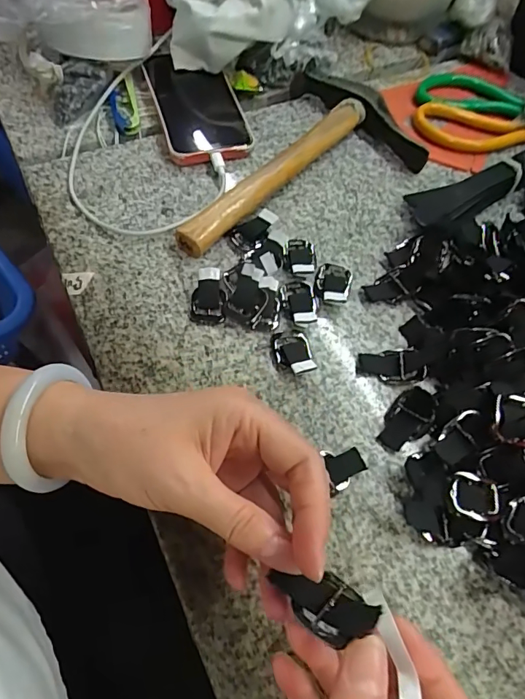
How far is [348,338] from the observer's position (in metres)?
0.34

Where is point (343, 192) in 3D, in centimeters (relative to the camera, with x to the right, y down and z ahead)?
(6.2, -12.7, 41.7)

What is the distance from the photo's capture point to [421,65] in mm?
539

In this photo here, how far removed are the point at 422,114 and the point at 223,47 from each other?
19.3 centimetres

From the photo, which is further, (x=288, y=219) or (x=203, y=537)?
(x=288, y=219)

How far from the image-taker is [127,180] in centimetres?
39.7

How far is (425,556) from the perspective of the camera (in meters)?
0.27

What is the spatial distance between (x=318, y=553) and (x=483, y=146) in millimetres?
420

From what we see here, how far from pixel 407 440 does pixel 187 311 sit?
170 mm

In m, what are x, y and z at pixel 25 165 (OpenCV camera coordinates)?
(-0.207, -0.155, 0.394)

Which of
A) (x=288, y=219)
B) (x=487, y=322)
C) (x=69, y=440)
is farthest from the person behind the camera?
(x=288, y=219)

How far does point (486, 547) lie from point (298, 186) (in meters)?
0.30

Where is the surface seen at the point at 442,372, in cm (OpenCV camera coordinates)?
(11.2, 1.9, 31.7)

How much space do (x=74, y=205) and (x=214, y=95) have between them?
18.9 cm

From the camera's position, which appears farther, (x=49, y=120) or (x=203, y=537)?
(x=49, y=120)

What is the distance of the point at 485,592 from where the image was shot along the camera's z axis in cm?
26.0

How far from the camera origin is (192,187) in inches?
15.76

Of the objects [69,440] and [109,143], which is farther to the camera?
[109,143]

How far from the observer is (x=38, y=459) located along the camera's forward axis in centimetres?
21.7

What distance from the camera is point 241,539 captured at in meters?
0.19

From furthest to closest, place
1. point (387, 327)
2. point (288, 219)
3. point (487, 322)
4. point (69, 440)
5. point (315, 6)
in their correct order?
1. point (315, 6)
2. point (288, 219)
3. point (387, 327)
4. point (487, 322)
5. point (69, 440)

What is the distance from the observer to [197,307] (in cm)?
33.2

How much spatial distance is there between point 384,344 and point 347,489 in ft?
0.36
